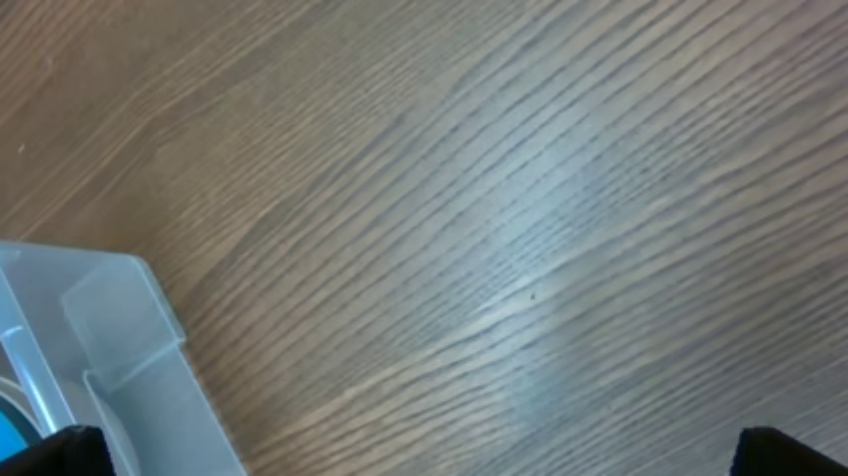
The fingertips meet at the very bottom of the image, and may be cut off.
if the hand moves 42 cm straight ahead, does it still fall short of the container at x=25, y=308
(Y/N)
N
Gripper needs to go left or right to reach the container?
left
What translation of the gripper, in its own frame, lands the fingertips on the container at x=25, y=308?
left: 18.5 cm, down: 9.3 cm, forward: 19.2 cm
